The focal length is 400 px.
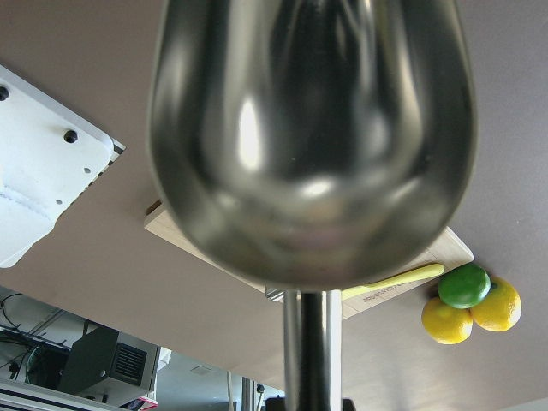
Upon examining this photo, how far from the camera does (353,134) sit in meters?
0.101

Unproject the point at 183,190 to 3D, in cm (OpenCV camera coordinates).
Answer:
(-2.4, -0.4, 10.6)

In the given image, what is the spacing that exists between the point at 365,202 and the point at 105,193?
37.9 centimetres

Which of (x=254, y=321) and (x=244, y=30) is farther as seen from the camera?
(x=254, y=321)

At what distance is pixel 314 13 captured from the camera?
102 mm

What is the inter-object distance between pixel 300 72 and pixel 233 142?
0.025 m

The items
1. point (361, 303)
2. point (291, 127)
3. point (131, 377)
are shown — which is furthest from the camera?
point (131, 377)

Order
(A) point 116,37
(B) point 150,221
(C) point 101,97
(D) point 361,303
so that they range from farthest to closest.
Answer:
1. (D) point 361,303
2. (B) point 150,221
3. (C) point 101,97
4. (A) point 116,37

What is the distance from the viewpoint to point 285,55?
0.329ft

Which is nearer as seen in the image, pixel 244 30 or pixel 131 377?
pixel 244 30

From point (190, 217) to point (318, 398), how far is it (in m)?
0.058

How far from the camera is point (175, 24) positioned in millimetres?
107

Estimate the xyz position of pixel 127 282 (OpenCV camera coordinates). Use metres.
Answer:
(-0.200, 0.107, 0.536)

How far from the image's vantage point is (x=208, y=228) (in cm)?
10.5

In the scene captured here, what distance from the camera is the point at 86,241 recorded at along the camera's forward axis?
474mm

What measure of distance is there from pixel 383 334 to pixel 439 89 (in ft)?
2.004

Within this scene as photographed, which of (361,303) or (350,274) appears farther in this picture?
(361,303)

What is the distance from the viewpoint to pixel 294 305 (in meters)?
0.101

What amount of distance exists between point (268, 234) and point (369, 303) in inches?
19.52

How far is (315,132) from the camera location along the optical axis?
3.91 inches

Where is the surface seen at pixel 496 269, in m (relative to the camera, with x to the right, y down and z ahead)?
(0.303, 0.089, 0.542)

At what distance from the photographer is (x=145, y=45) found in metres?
0.314

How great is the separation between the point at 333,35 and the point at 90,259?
479 millimetres
